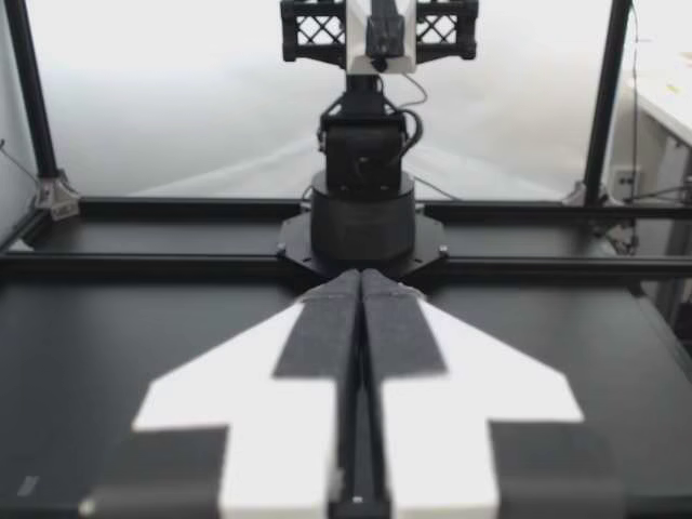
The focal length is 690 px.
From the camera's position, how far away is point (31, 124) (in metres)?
0.896

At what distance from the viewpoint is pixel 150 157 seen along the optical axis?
1002mm

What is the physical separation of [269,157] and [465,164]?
29.0 centimetres

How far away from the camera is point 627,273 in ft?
2.565

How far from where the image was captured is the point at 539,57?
0.948 m

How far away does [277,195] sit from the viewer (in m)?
1.039

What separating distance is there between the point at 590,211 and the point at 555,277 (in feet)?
0.588

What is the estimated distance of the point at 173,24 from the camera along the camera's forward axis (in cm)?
92.1

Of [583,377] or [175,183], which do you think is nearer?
[583,377]

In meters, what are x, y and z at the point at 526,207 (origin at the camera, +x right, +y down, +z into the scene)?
(0.213, -0.066, 0.927)

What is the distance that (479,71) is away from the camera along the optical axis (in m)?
0.963

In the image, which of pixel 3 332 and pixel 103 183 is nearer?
pixel 3 332

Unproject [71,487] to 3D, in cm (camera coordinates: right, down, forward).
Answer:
(-21.4, 16.7, 49.8)

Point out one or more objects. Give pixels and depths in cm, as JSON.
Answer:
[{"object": "frame rails", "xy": [162, 204], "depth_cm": 92.2}]

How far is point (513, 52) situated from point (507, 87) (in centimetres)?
4.8

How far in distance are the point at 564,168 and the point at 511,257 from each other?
0.289m

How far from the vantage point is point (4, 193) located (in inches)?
33.87
